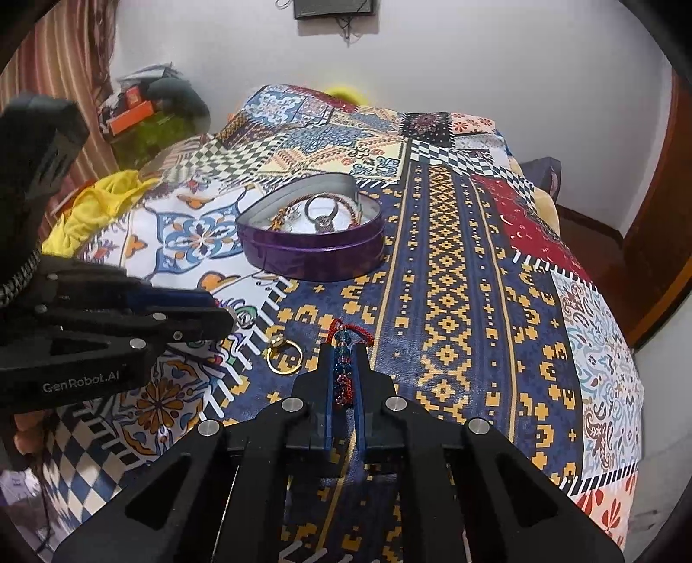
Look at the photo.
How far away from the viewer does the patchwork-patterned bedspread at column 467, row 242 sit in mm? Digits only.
179
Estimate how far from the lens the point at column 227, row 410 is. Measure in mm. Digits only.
110
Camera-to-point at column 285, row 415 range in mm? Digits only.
73
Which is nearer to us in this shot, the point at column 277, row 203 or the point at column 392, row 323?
point at column 392, row 323
